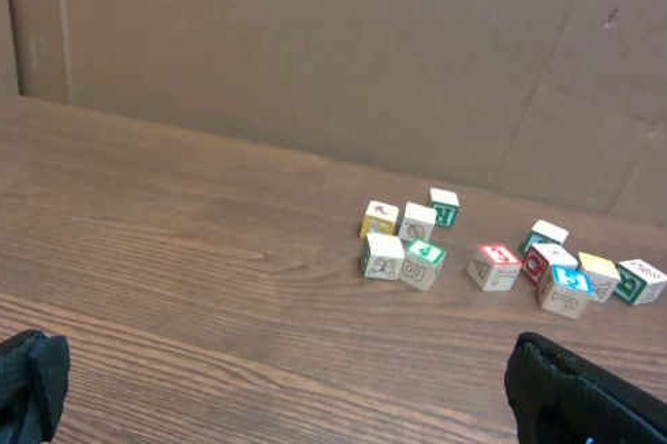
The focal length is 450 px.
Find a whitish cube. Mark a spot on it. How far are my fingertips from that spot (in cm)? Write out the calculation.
Where the fingertips would meet: at (266, 357), depth ≈ 9.5 cm
Whitish cube: at (565, 293), depth ≈ 37.7 cm
Ahead = object depth − fingertip depth = 37.7 − 9.5 = 28.2 cm
Right of the fingertips ≈ 25.3 cm
Down from the fingertips ≈ 4.5 cm
Distance = √(ahead² + right² + down²) = √(28.2² + 25.3² + 4.5²) = 38.2 cm
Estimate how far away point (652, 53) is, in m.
0.490
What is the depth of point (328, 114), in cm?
61.7
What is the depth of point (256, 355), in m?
0.308
